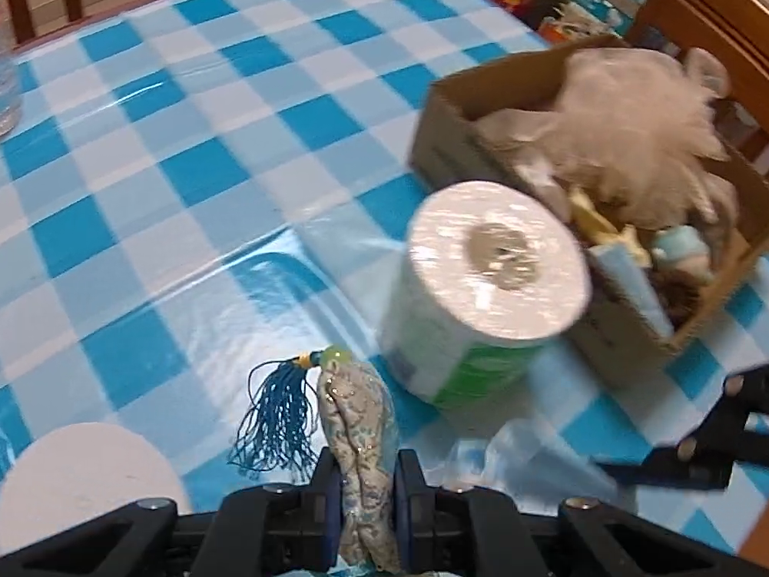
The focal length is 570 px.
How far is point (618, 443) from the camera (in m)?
0.363
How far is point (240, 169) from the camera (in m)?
0.425
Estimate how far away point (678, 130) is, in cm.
37.3
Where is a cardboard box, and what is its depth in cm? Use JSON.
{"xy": [613, 334], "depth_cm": 35.0}
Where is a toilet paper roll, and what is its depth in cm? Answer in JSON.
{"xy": [493, 279], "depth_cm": 28.6}
